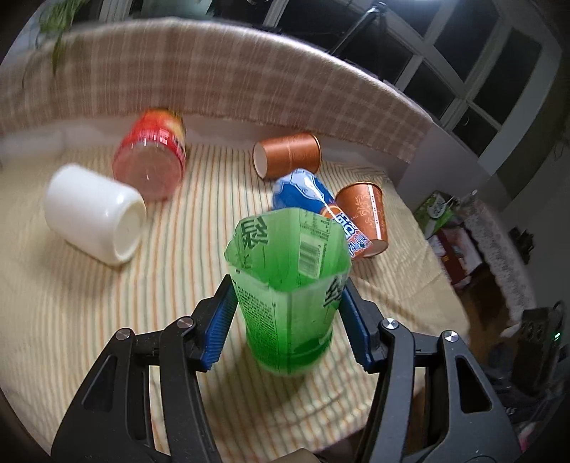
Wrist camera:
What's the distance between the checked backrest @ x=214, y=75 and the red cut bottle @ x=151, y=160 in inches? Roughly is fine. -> 6
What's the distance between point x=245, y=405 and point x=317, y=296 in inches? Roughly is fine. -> 5
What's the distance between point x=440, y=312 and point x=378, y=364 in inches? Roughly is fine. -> 13
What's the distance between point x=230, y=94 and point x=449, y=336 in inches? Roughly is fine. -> 13
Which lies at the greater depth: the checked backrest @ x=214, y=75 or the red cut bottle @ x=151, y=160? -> checked backrest
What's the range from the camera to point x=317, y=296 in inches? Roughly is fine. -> 3
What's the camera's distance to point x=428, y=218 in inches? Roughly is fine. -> 27
